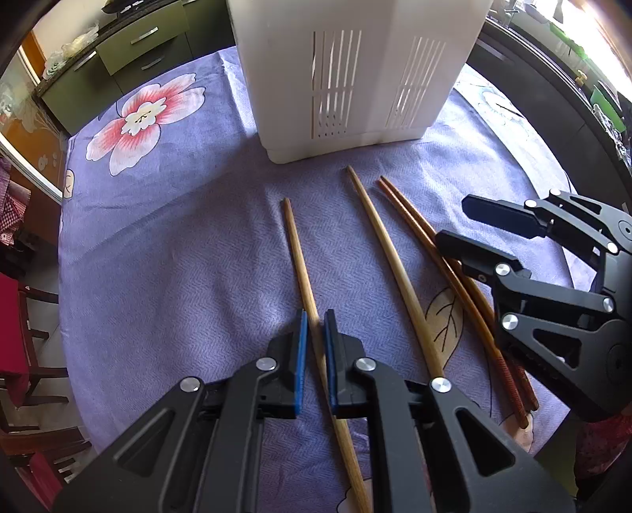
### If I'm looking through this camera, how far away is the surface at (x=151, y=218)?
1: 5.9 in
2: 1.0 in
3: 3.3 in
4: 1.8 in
1: 5.9 in

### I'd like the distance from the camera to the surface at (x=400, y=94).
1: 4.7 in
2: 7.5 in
1: 4.7 in

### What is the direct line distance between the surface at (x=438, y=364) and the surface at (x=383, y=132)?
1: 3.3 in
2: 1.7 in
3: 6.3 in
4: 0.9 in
3: 6.3 in

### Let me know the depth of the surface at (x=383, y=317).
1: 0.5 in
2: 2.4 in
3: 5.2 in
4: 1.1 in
3: 5.2 in

